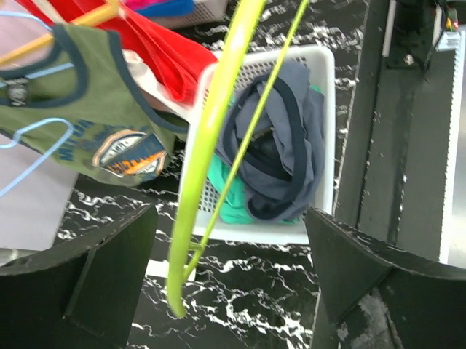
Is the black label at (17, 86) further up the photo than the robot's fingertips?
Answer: yes
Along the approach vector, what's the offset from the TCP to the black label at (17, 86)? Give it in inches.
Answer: about 11.3 inches
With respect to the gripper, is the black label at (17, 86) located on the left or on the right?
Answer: left
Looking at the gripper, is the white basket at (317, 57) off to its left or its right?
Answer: right
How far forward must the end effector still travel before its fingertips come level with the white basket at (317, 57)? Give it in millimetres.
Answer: about 404 millimetres
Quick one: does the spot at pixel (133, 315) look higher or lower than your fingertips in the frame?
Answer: lower
